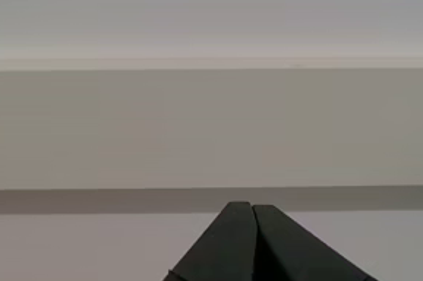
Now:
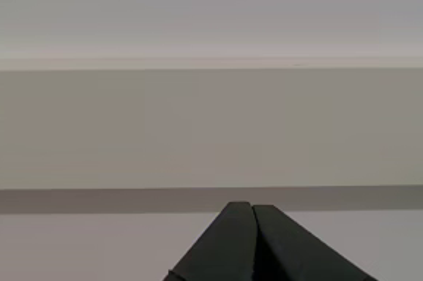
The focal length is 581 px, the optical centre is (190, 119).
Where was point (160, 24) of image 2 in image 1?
[153, 6]
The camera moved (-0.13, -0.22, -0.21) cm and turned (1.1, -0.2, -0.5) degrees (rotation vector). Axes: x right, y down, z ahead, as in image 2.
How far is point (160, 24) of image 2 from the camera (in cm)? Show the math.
Match in image 1: (153, 6)
Lens distortion: small
Without the rotation = (153, 6) rotated by (-1.1, 0.2, 0.5) degrees = (156, 17)
Shift in y = 17 - 24 = -7 px, too small to triangulate
Depth ≈ 23.3 cm
